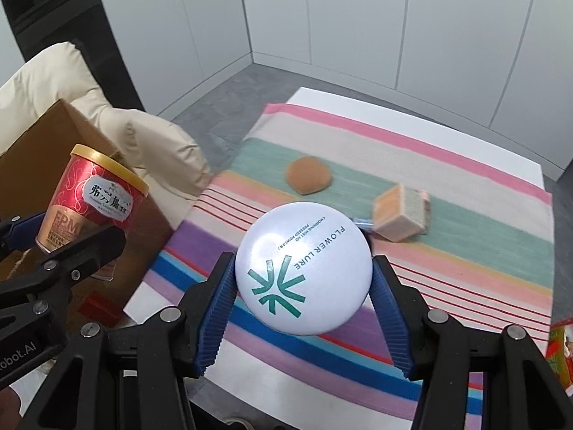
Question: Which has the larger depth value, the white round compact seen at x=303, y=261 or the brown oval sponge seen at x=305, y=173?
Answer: The brown oval sponge

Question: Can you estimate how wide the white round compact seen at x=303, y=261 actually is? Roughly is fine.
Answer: 55mm

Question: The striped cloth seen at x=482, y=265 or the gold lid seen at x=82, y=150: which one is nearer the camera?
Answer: The gold lid

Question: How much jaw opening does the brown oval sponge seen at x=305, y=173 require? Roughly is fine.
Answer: 65mm

